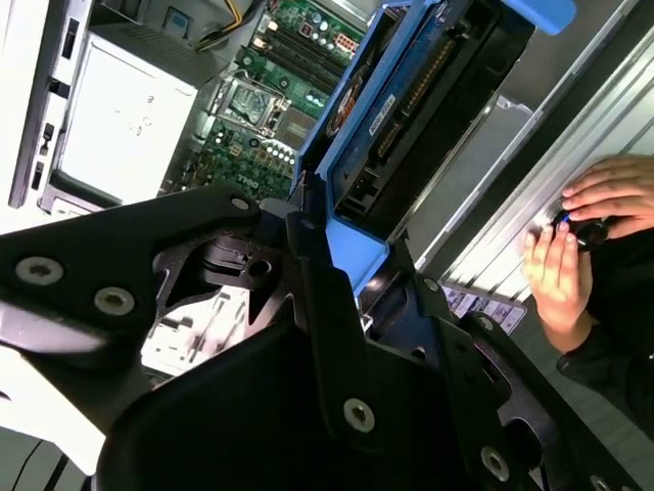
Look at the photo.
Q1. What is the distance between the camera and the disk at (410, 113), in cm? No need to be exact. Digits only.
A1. 12

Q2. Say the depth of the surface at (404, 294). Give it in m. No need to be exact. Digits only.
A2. 0.12

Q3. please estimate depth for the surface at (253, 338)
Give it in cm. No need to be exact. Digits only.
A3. 8

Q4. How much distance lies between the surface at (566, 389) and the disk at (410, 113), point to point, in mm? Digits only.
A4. 2276

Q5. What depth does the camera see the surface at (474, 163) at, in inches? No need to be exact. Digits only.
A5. 15

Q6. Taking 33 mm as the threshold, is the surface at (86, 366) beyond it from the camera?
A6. Yes.

